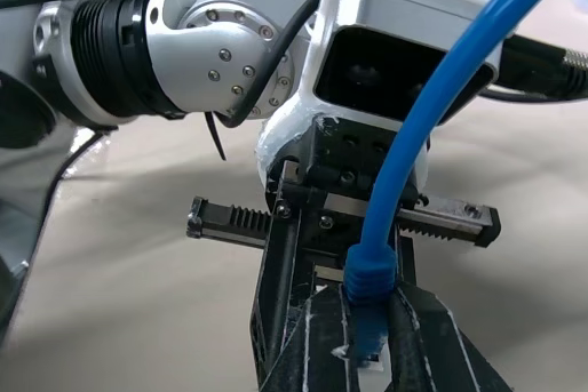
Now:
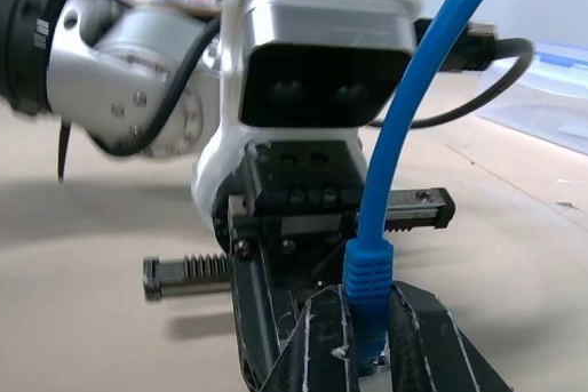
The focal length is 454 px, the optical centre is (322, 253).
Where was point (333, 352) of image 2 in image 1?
on the gripper
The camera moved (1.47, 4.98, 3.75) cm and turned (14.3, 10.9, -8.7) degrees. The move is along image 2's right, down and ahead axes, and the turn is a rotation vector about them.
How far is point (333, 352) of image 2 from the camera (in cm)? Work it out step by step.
Match in image 1: it moves with the camera, so can't triangulate
Depth by eye ~ 6.9 cm
